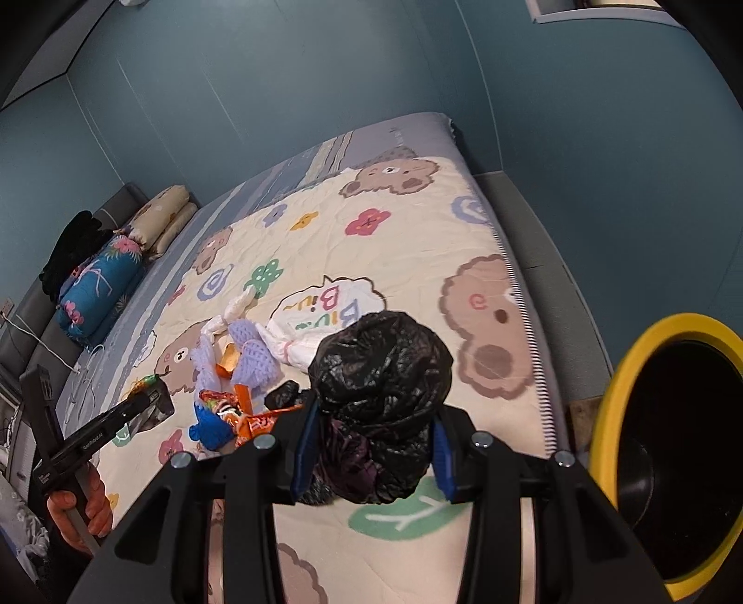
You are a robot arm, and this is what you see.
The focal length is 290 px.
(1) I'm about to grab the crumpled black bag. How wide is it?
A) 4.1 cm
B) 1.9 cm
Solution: A)
